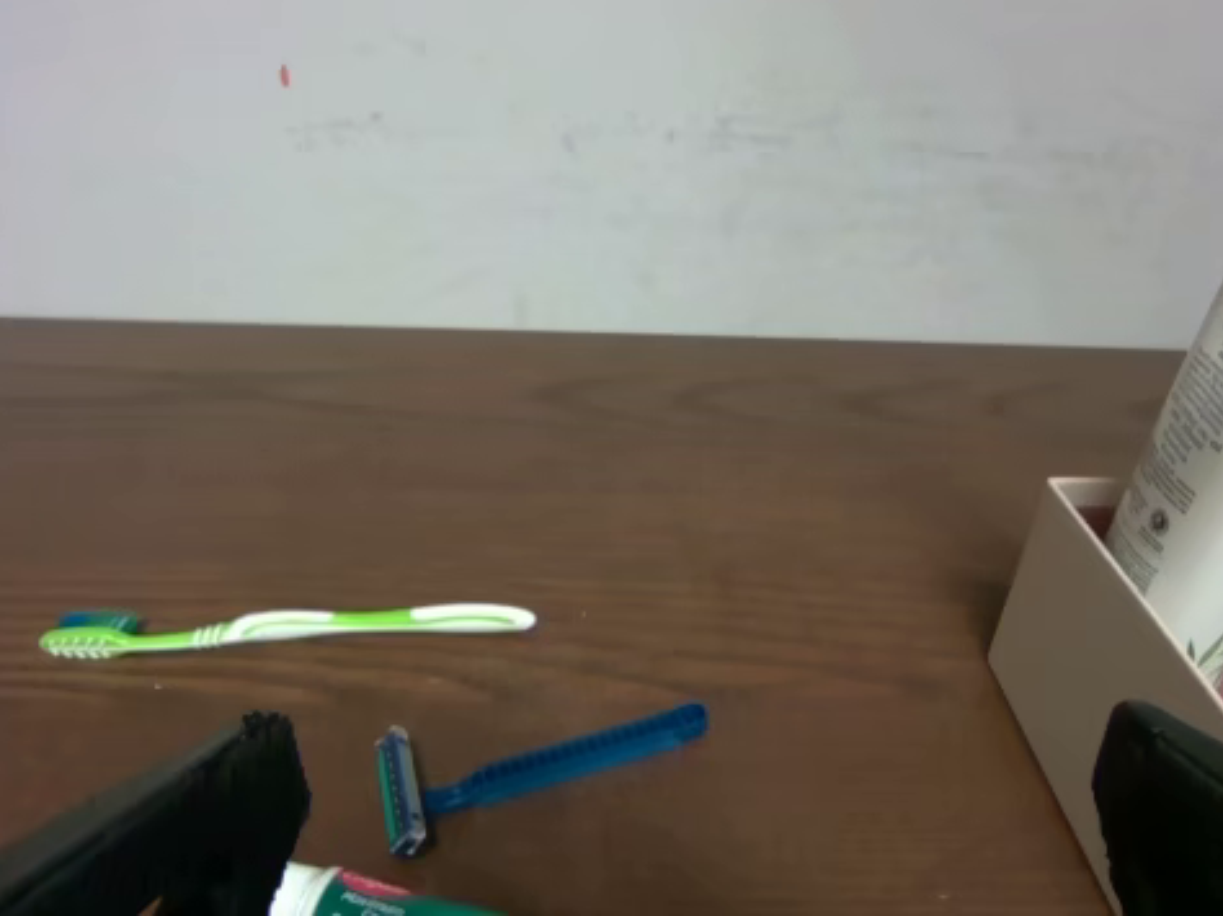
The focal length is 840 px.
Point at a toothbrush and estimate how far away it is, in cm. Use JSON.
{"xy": [101, 633], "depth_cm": 33.0}
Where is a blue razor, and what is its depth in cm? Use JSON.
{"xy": [537, 770], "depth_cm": 29.0}
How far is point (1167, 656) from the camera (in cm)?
23.1
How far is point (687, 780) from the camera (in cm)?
29.3
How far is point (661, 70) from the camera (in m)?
0.530
